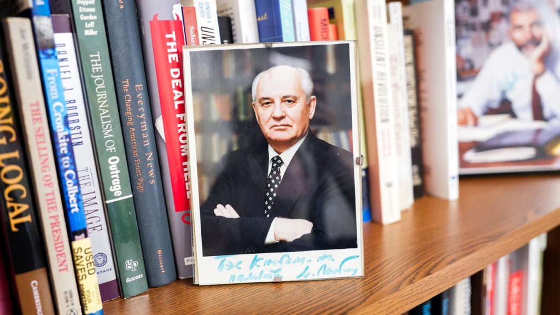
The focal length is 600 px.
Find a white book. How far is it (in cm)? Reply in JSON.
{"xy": [86, 161], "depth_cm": 45.4}
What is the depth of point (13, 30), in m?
0.40
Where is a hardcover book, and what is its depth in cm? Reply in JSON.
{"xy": [43, 173], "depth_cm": 41.4}
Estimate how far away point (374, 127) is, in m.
0.58
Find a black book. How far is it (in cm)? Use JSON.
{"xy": [414, 114], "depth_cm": 65.8}
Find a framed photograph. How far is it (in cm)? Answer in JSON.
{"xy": [274, 161], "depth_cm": 48.4}
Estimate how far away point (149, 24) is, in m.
0.47
